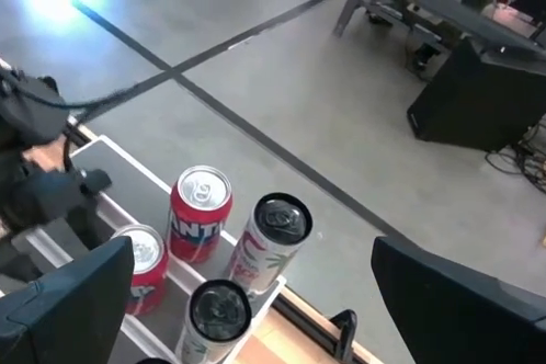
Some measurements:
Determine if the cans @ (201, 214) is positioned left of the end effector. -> Yes.
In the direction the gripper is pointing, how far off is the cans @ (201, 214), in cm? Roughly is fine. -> ~23 cm.
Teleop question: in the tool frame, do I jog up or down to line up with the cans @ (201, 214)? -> Down.
